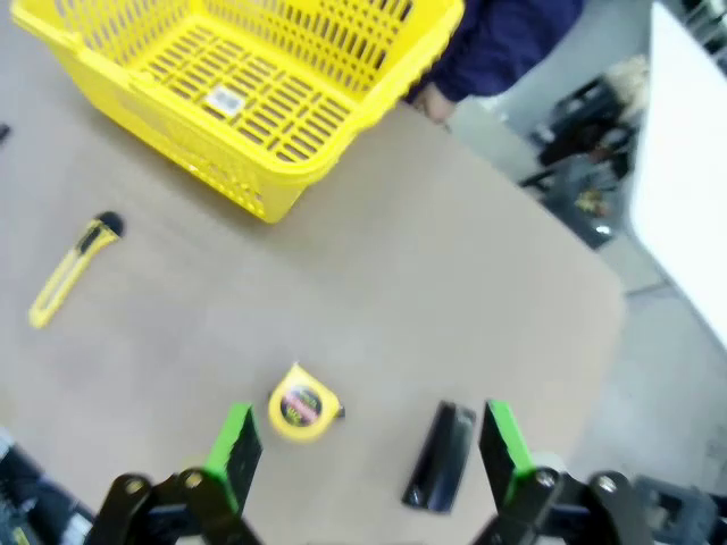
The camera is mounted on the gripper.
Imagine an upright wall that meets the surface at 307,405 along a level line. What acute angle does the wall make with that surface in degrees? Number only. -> 86
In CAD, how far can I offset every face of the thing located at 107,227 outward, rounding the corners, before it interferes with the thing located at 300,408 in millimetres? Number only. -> 216
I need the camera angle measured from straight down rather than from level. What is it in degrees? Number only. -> 21
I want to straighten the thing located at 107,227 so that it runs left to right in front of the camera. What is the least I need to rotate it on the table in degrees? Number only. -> 52
